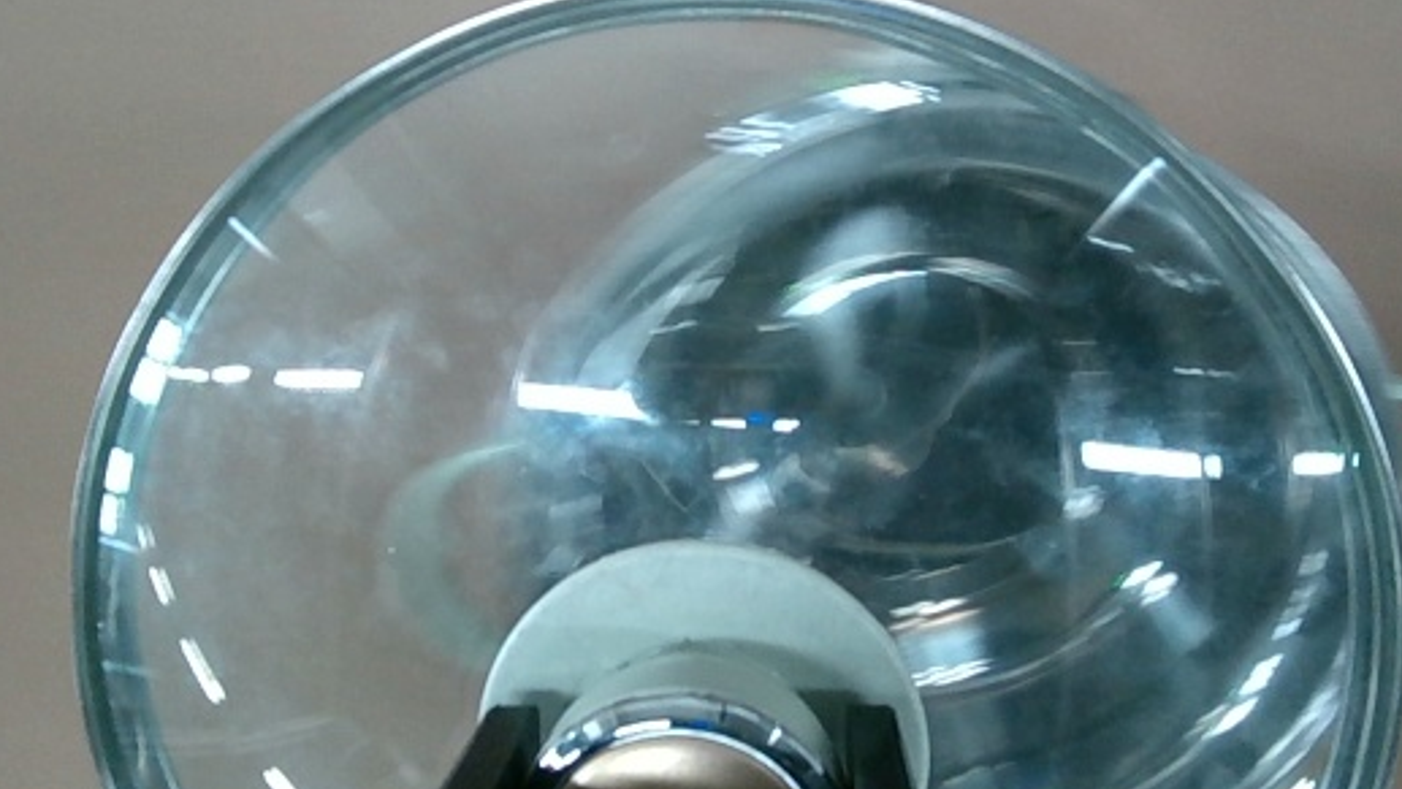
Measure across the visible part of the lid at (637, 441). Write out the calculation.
True span ≈ 22.8 cm
Endpoints: (99, 409), (1396, 487)
Span in the image = sqrt((1396 - 99)^2 + (487 - 409)^2) = 1299 px
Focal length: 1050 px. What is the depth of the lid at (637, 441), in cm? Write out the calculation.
Distance from the camera = focal length * true span / span in the image = 1050 * 22.8 / 1299 = 18.4 cm
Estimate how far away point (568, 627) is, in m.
0.16
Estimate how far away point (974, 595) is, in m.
0.20
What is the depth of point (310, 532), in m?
0.20
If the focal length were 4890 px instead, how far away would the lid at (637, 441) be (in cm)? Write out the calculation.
Distance from the camera = focal length * true span / span in the image = 4890 * 22.8 / 1299 = 85.8 cm
